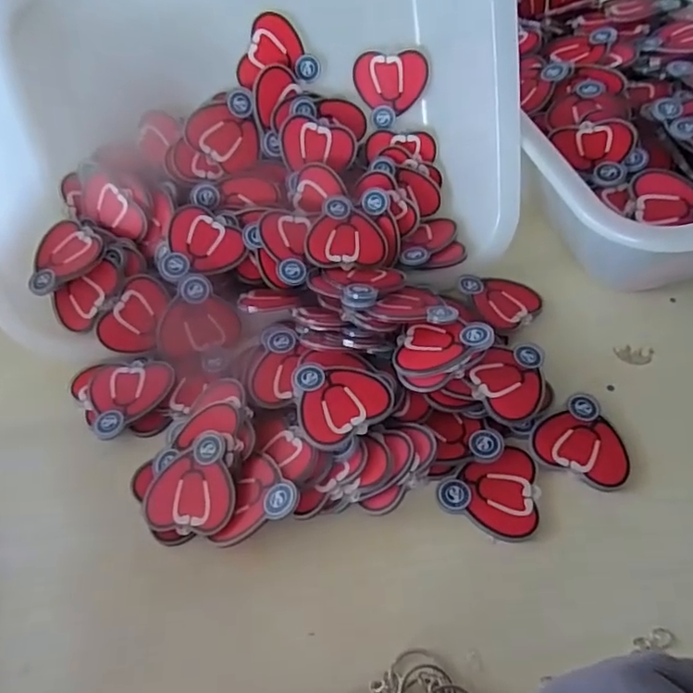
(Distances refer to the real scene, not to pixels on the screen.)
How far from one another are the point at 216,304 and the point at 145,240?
67 mm

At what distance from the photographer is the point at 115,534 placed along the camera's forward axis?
308 mm

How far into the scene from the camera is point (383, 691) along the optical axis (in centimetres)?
25.7

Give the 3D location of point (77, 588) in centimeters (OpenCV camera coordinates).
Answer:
(-13.5, 12.1, 29.5)

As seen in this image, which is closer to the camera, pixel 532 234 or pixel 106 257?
pixel 106 257

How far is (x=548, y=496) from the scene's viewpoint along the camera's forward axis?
0.998 ft

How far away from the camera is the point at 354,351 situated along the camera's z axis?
341mm

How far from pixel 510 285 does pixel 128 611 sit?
29.2cm

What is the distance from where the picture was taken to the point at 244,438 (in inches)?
12.67

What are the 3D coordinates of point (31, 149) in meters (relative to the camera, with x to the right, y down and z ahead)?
(-0.207, -0.129, 0.391)

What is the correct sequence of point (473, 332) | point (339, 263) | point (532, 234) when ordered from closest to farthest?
point (473, 332) → point (339, 263) → point (532, 234)

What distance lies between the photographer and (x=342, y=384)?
0.33 metres

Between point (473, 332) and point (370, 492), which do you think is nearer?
point (370, 492)

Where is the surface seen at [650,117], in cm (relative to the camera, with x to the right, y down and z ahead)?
(19.8, -14.8, 38.5)

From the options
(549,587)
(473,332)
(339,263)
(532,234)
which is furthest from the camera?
(532,234)

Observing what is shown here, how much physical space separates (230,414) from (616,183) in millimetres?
268

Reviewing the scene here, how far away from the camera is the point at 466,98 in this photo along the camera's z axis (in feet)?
1.25

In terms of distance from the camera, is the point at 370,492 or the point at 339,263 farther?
the point at 339,263

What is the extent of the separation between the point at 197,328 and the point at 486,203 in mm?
202

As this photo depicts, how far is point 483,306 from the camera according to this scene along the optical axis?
14.68 inches

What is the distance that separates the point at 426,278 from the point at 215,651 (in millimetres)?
247

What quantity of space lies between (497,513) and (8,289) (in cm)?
31.2

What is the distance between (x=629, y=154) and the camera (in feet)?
1.21
